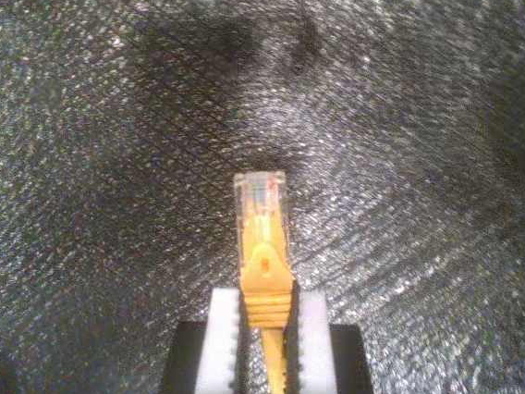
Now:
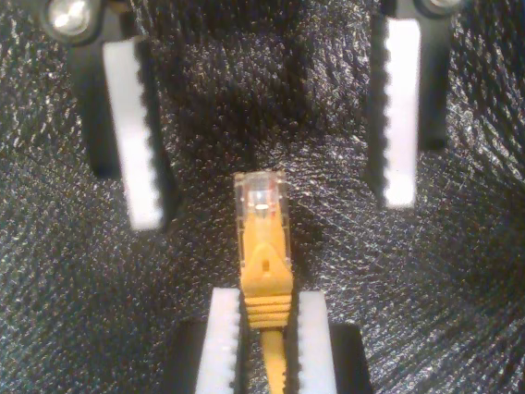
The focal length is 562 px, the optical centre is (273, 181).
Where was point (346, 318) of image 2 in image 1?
[377, 193]
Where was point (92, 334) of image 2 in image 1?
[97, 194]
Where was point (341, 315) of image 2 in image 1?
[372, 190]
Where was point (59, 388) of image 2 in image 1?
[59, 251]
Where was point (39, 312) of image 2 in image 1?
[36, 167]
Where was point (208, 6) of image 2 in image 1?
out of view
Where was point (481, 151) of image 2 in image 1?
out of view
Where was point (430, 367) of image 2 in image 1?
[463, 249]
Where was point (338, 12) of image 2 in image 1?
out of view
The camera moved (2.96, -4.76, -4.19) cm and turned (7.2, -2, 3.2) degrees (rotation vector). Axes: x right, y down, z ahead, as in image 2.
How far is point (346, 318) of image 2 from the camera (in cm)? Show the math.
Same point in image 1: (377, 193)
Lens distortion: small
Corrected for the turn = (377, 193) rotated by (-7.2, 2, -3.2) degrees = (401, 258)
Shift in y = 258 − 318 = -60 px
Pixels from centre = 258 − 181 = 77 px
Depth = (focal length × move down − pixels from centre × move ahead) / shift = (562 × (-4.76) − 77 × (-4.19)) / (-60) = (-2675.12 − (-322.63)) / (-60) = -2352.49 / (-60) = 39.2 cm
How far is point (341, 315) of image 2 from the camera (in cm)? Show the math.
Same point in image 1: (372, 190)
Lens distortion: small
Corrected for the turn = (372, 190) rotated by (-7.2, 2, -3.2) degrees = (396, 255)
Shift in y = 255 − 315 = -60 px
Pixels from centre = 255 − 181 = 74 px
Depth = (focal length × move down − pixels from centre × move ahead) / shift = (562 × (-4.76) − 74 × (-4.19)) / (-60) = (-2675.12 − (-310.06)) / (-60) = -2365.06 / (-60) = 39.4 cm
